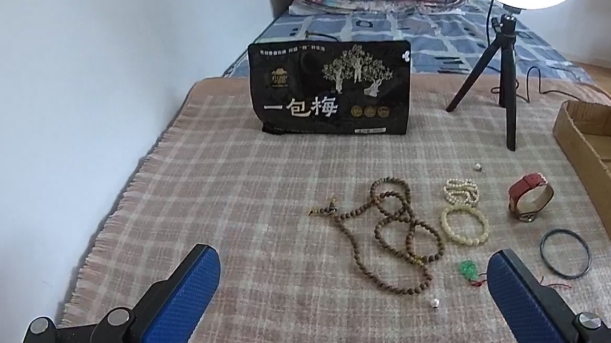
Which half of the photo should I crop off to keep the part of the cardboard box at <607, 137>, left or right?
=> left
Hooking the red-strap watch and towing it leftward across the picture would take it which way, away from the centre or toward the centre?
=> toward the centre
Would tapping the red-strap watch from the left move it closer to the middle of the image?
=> no
